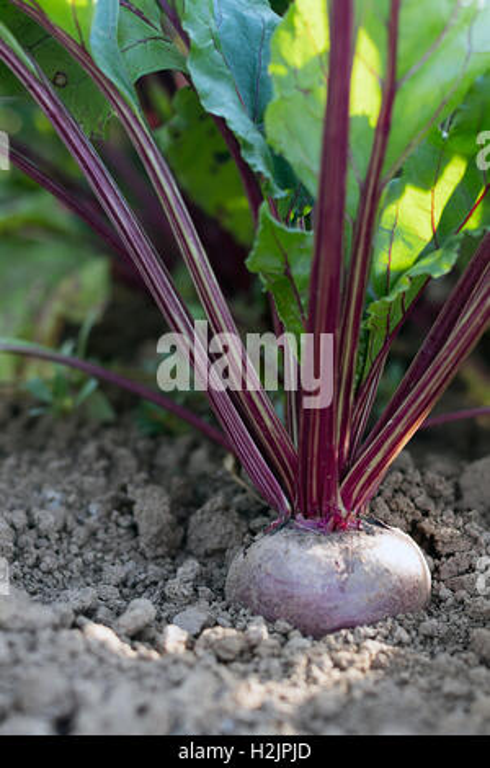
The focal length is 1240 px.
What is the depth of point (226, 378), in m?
0.466
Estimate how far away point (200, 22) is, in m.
0.450
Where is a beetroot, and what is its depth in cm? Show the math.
Pixel: (330, 577)
Edge pixels: (227, 580), (430, 576)
Span in pixels = √((430 − 227)² + (580 − 576)²) = 203 px
Actual span ≈ 7.0 cm
Distance from the camera = focal length × actual span / span in pixels = 1240 × 7.0 / 203 = 42.8 cm
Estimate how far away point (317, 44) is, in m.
0.412
